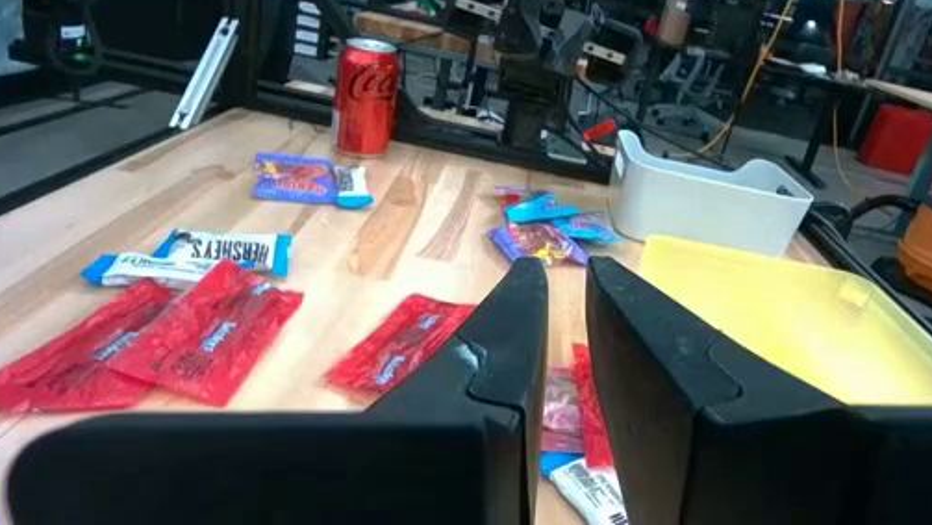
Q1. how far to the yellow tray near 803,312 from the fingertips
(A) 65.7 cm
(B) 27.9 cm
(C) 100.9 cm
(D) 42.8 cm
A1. (D) 42.8 cm

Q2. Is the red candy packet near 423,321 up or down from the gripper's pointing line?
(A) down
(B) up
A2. (A) down

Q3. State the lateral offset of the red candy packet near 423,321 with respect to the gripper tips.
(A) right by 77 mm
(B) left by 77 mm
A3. (B) left by 77 mm

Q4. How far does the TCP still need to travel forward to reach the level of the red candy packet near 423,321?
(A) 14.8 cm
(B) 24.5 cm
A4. (B) 24.5 cm

